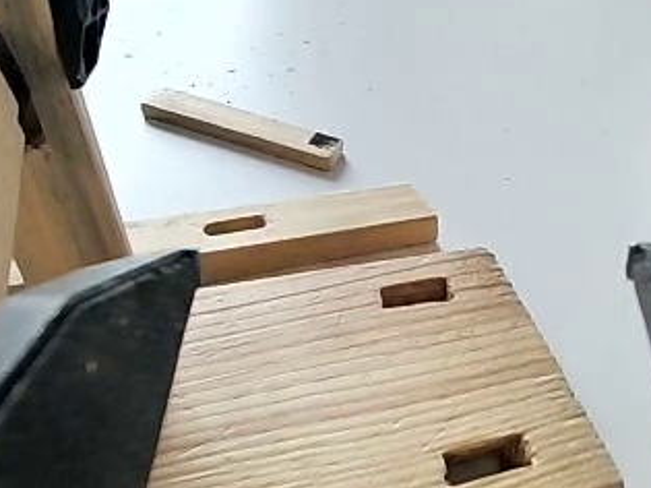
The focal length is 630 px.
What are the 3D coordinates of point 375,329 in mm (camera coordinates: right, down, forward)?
(21, 37, 269)

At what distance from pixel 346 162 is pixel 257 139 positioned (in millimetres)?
56

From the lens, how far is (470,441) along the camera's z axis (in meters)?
0.229

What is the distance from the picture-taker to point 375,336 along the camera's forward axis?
26.7 centimetres

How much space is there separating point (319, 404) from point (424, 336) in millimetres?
55

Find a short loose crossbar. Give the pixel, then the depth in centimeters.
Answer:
(240, 131), 40.1 centimeters

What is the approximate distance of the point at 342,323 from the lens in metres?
0.271

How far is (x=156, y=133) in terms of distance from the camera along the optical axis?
16.15 inches

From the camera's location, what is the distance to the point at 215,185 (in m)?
0.376

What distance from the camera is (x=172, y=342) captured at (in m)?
0.099

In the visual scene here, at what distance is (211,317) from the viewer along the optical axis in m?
0.273

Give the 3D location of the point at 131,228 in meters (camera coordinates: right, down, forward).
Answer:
(-0.089, -0.008, 0.316)

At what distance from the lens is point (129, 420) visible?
0.283ft
